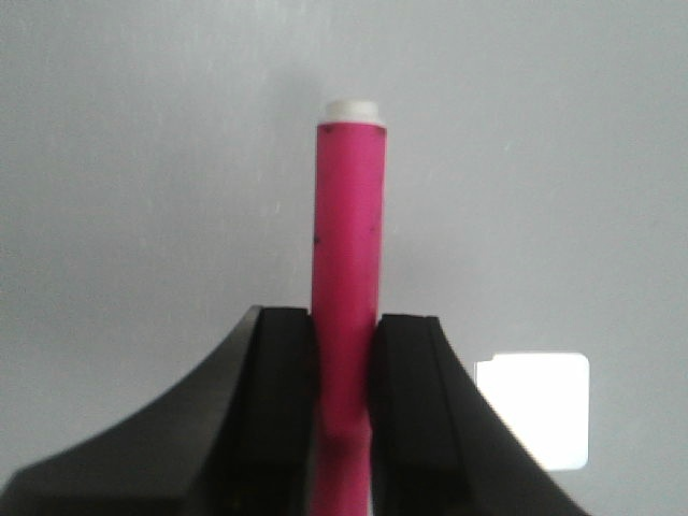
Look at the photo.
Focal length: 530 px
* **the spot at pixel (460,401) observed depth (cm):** 8.6
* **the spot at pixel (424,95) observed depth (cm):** 17.5
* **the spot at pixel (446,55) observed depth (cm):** 17.5
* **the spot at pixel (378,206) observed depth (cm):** 10.8
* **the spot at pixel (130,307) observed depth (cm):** 17.3
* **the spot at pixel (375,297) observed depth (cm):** 11.1
